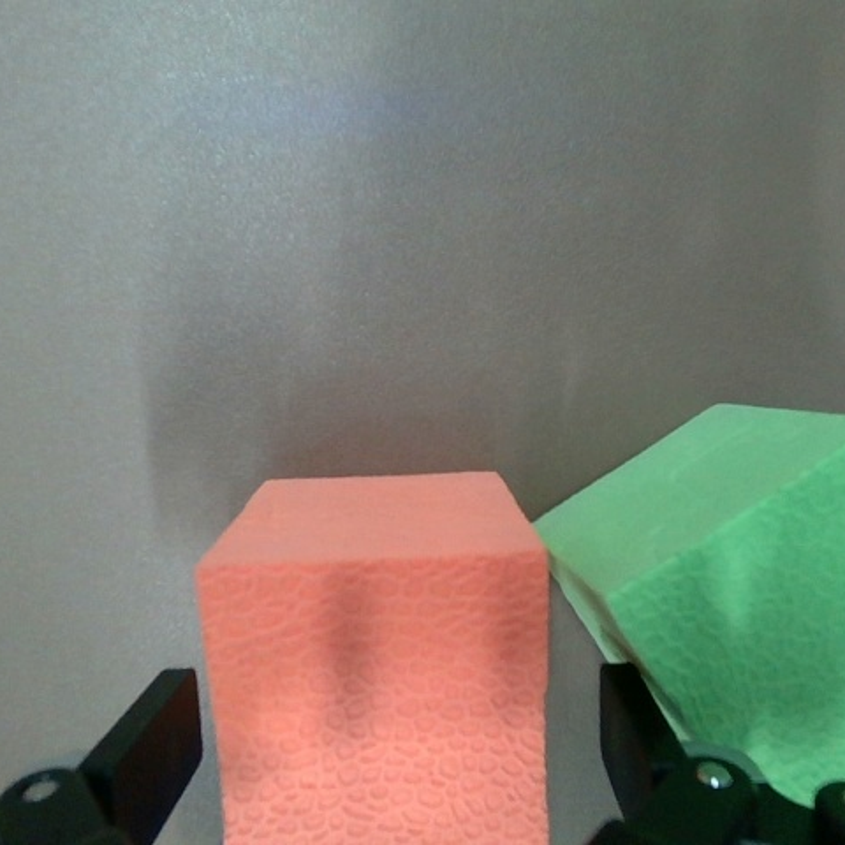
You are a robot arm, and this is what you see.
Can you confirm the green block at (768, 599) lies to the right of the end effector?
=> Yes
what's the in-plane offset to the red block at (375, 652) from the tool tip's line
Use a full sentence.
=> In its own frame, the gripper should go toward the red block at (375, 652) by 0.1 centimeters left and 2.8 centimeters up.
